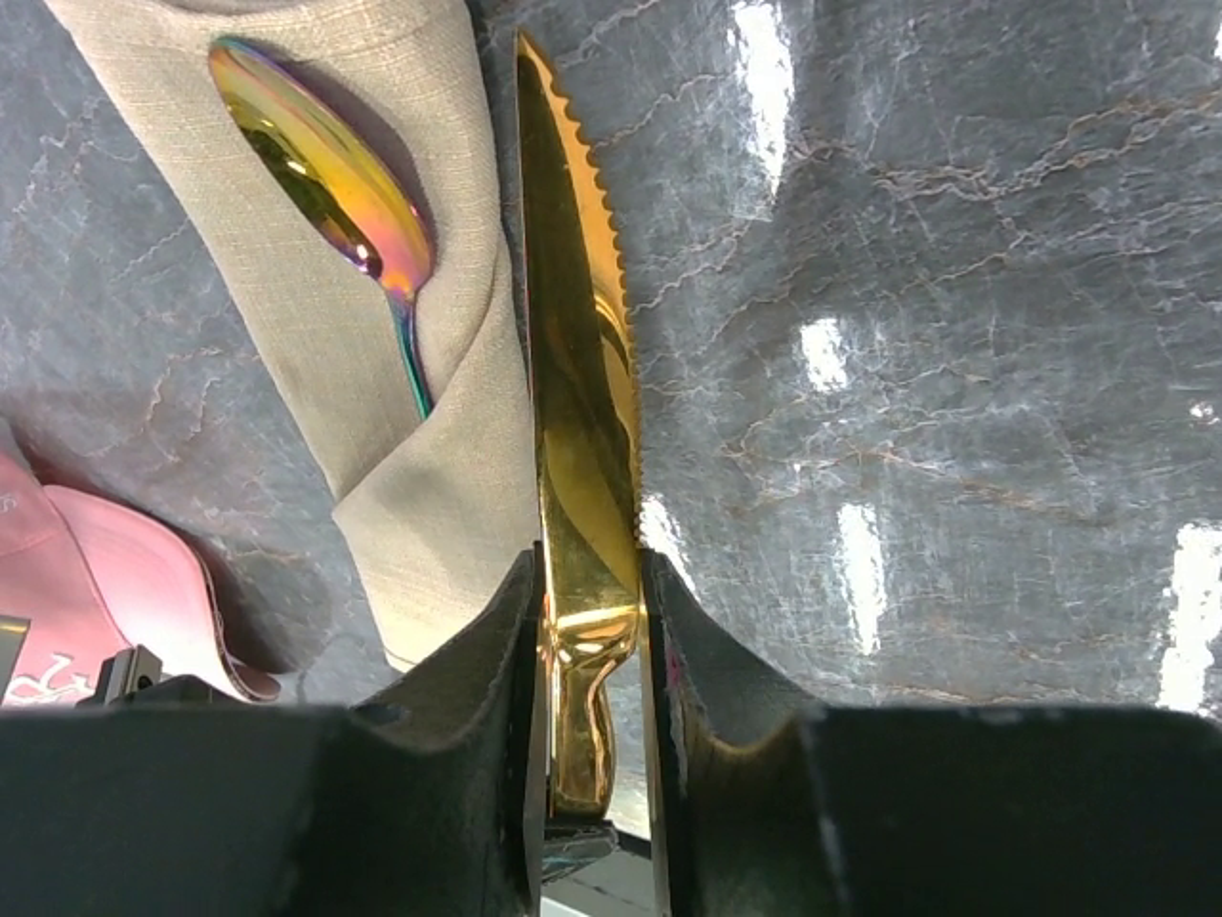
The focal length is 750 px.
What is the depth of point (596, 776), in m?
0.19
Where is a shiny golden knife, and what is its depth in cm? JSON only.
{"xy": [583, 354], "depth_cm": 11.4}
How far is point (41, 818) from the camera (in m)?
0.03
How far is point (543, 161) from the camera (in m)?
0.10
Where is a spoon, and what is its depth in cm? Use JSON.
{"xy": [325, 167], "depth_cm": 16.2}
